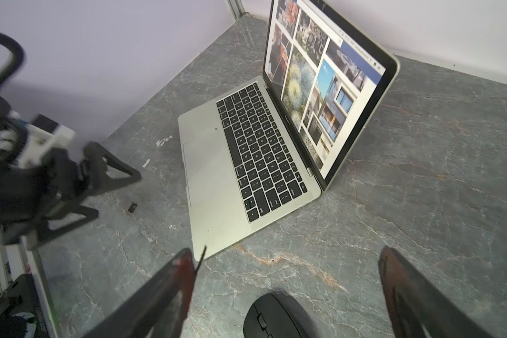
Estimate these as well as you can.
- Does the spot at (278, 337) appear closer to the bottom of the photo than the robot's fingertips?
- yes
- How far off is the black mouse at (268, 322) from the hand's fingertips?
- 0.219 m
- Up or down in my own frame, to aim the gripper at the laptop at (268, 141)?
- down
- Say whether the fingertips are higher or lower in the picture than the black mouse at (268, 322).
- higher
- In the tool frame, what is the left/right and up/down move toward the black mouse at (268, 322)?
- left by 0.022 m, down by 0.205 m
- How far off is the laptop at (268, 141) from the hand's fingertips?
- 0.320 m
